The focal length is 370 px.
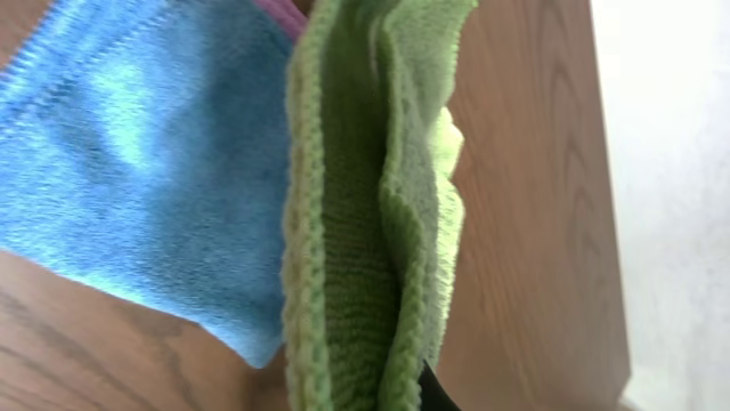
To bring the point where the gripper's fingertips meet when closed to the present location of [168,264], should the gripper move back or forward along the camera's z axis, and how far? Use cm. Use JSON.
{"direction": "forward", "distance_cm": 7.6}

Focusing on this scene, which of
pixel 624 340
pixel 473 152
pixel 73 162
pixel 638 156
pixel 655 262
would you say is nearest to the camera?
pixel 73 162

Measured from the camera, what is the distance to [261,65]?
0.167 meters

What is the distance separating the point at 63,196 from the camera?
16.4 cm

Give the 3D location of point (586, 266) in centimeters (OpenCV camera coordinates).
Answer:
(37.8, 10.4, 63.4)

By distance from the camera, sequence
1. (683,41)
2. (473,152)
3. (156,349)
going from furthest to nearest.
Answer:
(683,41) → (473,152) → (156,349)

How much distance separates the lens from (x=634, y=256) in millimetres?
729

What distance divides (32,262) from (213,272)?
95mm

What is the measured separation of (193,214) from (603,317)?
0.844 metres

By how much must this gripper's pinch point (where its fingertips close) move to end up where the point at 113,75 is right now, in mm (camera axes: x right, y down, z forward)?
(-108, -89, 61)

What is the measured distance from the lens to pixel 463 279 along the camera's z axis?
41.7 centimetres

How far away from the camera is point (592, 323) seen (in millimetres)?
718

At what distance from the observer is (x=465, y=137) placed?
0.368m

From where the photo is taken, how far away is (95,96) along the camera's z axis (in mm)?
158

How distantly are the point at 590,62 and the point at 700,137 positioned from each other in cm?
19.4

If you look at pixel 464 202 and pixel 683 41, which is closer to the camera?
pixel 464 202

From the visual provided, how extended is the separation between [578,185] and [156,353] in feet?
1.841

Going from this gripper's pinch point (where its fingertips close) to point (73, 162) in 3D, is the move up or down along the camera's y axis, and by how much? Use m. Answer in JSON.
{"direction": "up", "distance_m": 0.053}

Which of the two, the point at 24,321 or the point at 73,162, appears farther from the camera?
the point at 24,321

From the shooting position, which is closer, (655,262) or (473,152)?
(473,152)

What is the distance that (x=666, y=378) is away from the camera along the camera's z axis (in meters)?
0.941

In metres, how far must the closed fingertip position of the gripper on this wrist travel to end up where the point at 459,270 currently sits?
0.331

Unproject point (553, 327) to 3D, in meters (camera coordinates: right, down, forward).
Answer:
(0.305, 0.198, 0.603)

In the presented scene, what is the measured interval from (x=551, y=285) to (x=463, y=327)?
0.210 metres

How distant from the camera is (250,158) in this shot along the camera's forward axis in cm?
17.9

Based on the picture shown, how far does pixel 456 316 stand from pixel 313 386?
0.390 metres

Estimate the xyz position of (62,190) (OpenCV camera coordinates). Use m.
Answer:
(-0.136, -0.007, 0.163)
